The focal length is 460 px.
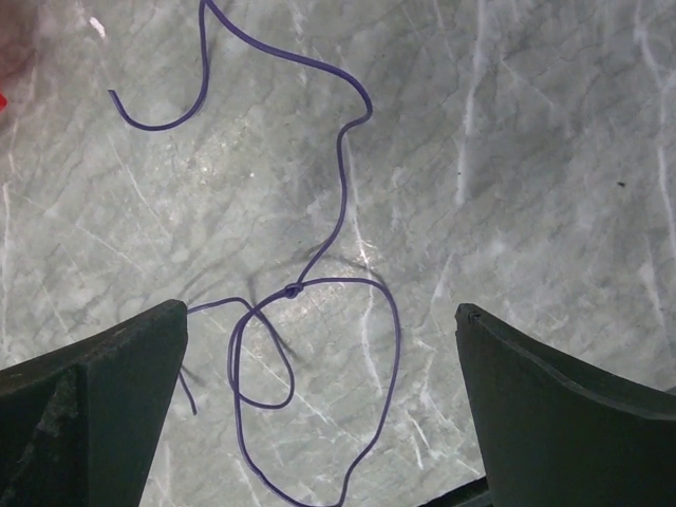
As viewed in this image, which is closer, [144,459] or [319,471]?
[144,459]

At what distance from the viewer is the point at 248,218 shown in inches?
7.79

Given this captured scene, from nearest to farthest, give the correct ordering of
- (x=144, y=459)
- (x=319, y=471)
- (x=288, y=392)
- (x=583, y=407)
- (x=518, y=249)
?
(x=583, y=407), (x=144, y=459), (x=518, y=249), (x=288, y=392), (x=319, y=471)

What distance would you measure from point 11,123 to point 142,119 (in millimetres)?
57

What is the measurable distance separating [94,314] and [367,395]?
14.1 cm

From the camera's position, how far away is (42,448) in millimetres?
77

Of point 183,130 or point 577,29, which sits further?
point 183,130

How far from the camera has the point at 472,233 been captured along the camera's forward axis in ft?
0.638

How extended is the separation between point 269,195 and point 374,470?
16.3 cm

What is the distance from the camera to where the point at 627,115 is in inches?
6.77

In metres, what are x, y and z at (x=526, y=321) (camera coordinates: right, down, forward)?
(0.086, 0.031, 0.209)

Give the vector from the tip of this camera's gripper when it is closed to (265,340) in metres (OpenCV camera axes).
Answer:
(-0.029, 0.024, 0.074)

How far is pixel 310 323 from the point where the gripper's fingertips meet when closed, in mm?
70

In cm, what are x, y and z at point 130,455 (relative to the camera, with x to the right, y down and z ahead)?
(-4.9, 4.8, 10.8)

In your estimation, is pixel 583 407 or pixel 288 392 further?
pixel 288 392

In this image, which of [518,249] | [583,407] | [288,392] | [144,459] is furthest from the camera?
[288,392]

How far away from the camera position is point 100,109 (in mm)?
183

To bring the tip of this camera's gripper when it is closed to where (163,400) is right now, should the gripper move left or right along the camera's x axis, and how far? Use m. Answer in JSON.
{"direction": "left", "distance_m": 0.043}

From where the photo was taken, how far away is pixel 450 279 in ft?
0.667

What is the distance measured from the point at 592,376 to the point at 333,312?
138mm

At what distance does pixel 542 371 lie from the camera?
8.6cm

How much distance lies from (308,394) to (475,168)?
0.137m

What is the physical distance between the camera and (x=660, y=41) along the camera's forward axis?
6.36 inches

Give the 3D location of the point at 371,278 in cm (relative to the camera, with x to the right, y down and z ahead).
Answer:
(1.5, 1.1, 20.6)

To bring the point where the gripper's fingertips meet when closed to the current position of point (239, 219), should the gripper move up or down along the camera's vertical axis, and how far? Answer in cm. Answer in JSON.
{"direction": "up", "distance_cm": 3.3}

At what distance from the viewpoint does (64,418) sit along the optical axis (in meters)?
0.083

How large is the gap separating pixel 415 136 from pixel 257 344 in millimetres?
123
